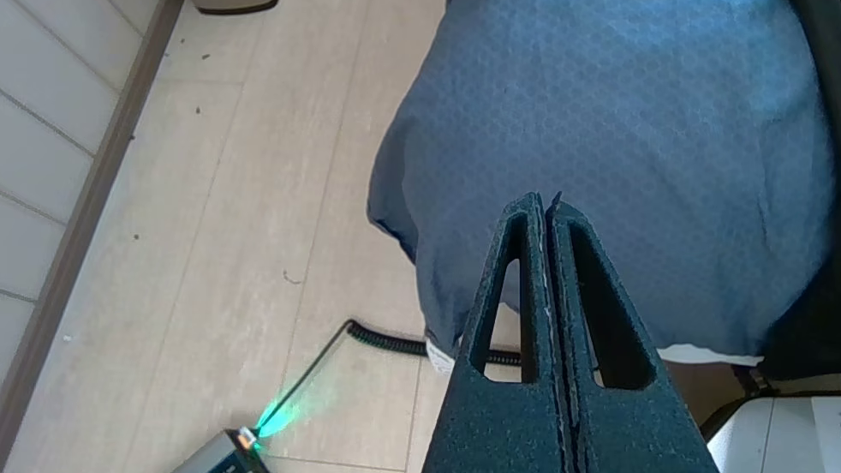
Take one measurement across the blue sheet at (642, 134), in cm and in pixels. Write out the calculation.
True span ≈ 26.9 cm
Opposite edges: (388, 131), (829, 137)
Span in pixels = √((829 − 388)² + (137 − 131)²) = 441 px
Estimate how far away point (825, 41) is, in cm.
29.0
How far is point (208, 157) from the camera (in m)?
1.075
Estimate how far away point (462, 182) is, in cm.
33.9
